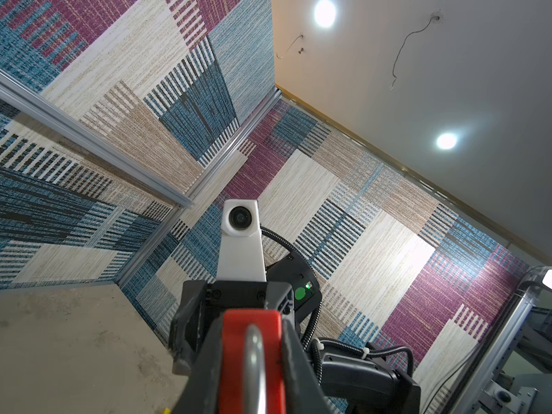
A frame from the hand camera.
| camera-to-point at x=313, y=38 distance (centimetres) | 130 |
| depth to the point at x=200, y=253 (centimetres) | 86 |
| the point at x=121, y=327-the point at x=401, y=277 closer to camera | point at x=121, y=327 |
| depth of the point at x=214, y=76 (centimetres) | 63 |
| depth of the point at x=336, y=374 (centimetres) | 34 |
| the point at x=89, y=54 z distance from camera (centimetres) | 37 |
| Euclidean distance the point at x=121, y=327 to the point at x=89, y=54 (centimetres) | 66 |
